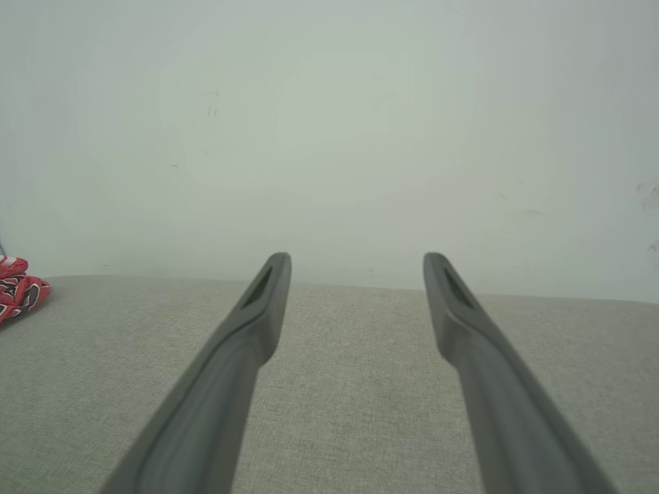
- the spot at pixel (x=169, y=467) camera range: 0.055 metres
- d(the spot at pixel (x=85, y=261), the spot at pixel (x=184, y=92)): 0.499 metres
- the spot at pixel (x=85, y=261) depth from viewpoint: 0.823 metres
